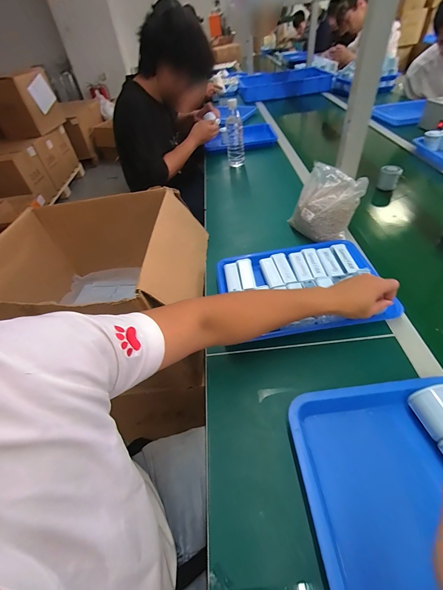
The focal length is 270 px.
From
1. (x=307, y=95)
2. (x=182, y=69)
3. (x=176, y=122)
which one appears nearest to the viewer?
(x=182, y=69)

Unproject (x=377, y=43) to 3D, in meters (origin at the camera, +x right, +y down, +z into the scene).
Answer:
(0.284, -0.458, 0.498)

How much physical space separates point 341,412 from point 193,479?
0.293 metres

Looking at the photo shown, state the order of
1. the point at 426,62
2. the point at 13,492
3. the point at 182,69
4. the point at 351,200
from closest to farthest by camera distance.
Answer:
the point at 13,492 < the point at 351,200 < the point at 182,69 < the point at 426,62

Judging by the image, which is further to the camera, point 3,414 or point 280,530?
point 280,530

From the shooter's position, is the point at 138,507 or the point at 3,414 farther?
the point at 138,507

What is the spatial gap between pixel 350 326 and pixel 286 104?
2.059 m

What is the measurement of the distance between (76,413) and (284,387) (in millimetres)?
330

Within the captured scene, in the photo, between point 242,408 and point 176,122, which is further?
point 176,122

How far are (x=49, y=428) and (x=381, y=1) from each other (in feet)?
2.493

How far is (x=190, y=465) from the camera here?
1.676ft

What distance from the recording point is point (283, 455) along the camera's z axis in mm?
388

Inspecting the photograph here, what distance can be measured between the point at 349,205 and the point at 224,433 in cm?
56.0

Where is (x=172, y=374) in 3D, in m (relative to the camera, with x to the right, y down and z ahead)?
(-0.136, 0.220, 0.756)

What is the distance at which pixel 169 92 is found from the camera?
3.722 feet

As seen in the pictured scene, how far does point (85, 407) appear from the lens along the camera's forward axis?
231mm

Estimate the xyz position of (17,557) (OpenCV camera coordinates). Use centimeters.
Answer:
(-12.2, 15.8, 16.4)

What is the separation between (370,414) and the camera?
40.8 centimetres

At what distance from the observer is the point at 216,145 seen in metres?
1.302

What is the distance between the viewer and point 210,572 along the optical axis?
31.6cm

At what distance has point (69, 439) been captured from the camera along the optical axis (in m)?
0.211

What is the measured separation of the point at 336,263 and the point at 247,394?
1.162 feet

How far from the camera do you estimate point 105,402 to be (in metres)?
0.259
